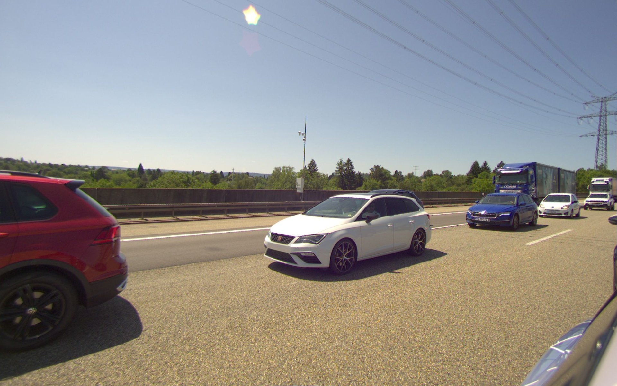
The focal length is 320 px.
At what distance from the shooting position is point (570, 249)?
8330 millimetres

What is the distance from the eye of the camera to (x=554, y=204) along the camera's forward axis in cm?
1897

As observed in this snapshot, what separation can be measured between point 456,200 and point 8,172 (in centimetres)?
3786

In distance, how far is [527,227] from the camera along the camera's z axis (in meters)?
13.1

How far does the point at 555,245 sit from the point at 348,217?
676 cm

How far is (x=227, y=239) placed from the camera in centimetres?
935

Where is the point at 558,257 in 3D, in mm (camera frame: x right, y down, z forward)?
(5812, 1492, 7288)

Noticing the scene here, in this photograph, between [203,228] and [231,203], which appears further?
[231,203]

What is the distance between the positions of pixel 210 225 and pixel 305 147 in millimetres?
9771

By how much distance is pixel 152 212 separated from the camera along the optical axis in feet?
49.8

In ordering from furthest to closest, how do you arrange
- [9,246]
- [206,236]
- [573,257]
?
[206,236]
[573,257]
[9,246]

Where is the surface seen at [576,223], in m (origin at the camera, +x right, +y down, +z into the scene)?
(12.74, 1.56, 14.96)

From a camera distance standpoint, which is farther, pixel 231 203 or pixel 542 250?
pixel 231 203

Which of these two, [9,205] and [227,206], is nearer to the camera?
[9,205]

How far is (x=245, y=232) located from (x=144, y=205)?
573cm

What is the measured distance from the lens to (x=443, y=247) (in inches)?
335

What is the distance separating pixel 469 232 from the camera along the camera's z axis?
458 inches

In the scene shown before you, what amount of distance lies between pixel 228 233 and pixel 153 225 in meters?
4.06

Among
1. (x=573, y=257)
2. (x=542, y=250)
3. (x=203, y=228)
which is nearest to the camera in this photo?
(x=573, y=257)

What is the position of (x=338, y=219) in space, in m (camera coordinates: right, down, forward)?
(0.63, 0.54, 5.93)

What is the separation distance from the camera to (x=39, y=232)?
3017 mm

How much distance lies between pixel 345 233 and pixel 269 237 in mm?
1487

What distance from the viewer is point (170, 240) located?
358 inches
